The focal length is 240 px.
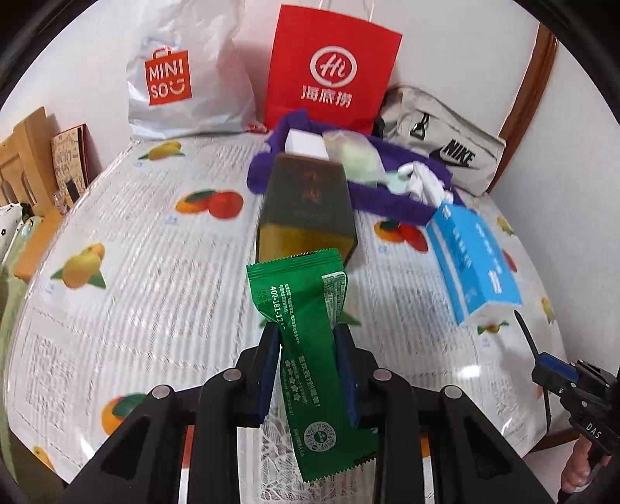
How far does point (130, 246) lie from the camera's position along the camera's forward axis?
0.20m

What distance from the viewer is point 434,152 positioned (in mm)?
411

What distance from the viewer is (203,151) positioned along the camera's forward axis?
327mm

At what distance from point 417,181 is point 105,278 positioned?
40.3cm

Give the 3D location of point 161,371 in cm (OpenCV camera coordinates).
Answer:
(-11.1, 7.8, 14.6)

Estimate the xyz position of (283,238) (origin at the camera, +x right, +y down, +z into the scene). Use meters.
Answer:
(-0.018, -0.024, 0.185)

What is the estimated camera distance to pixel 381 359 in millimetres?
188

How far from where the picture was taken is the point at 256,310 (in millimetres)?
195

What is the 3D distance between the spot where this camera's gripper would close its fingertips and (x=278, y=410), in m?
0.07

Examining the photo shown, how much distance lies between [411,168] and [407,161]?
11.0cm

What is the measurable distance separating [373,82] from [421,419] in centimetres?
50.1

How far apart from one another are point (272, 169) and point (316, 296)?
0.15m

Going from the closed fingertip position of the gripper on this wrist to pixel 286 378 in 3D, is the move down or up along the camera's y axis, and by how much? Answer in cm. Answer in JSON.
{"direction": "down", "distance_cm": 1.9}

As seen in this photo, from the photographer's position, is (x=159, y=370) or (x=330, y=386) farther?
(x=159, y=370)

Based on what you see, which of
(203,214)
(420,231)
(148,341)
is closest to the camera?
(148,341)

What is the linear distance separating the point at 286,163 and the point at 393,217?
0.542 feet

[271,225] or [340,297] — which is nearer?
[340,297]

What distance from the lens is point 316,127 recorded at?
394 millimetres

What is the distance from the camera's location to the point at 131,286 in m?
0.18

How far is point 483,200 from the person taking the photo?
1.563ft

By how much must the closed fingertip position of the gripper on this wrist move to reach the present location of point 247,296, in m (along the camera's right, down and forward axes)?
(-0.050, -0.011, 0.071)

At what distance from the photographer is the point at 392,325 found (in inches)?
8.28

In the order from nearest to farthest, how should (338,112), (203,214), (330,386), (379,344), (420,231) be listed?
(330,386), (379,344), (203,214), (420,231), (338,112)

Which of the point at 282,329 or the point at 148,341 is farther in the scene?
the point at 148,341

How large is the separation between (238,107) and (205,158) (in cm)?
12.4

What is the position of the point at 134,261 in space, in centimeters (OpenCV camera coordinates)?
(-17.2, -0.8, 19.4)

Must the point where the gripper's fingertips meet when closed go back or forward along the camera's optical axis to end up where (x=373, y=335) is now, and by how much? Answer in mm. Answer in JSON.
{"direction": "forward", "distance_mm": 71}
